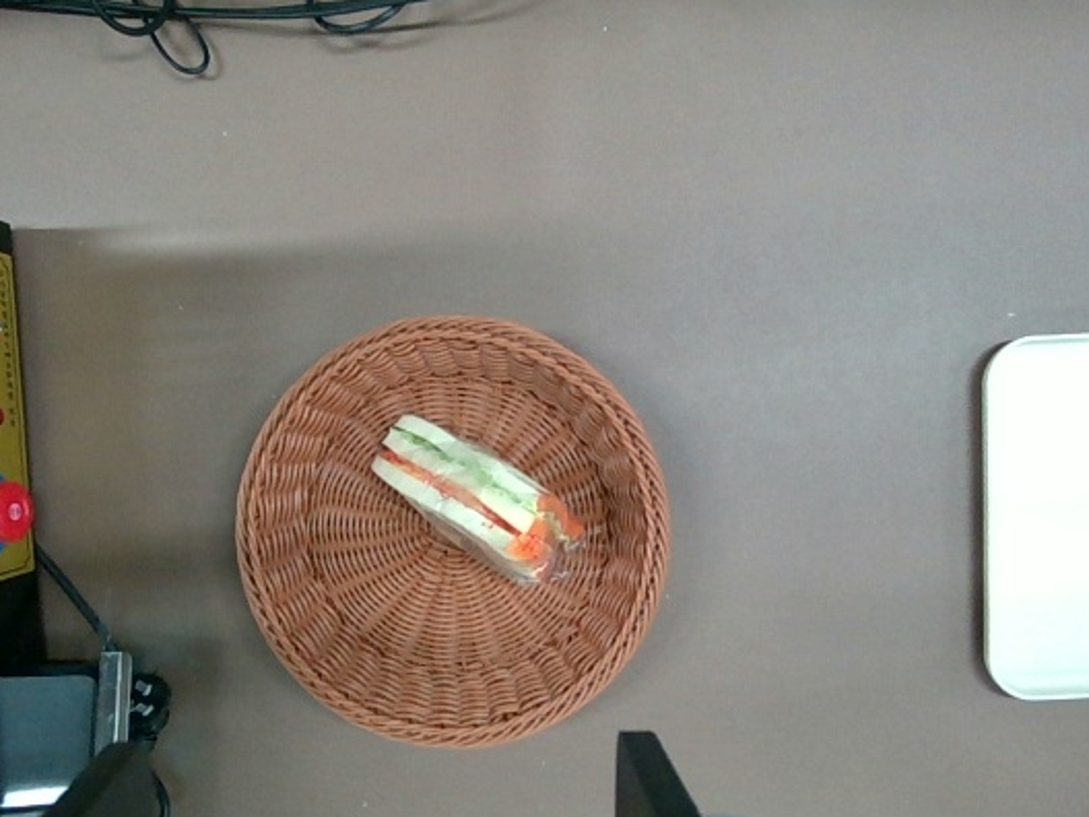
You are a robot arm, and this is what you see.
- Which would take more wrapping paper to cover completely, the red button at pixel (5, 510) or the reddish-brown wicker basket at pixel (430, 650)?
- the reddish-brown wicker basket
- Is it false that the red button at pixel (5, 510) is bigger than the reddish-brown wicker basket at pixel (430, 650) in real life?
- yes
